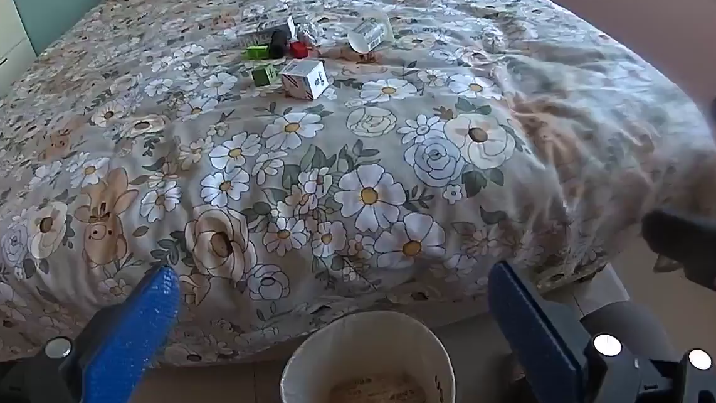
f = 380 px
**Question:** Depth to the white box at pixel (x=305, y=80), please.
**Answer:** Maybe 55.2 cm.

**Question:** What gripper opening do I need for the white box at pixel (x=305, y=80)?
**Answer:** It measures about 7.0 cm.

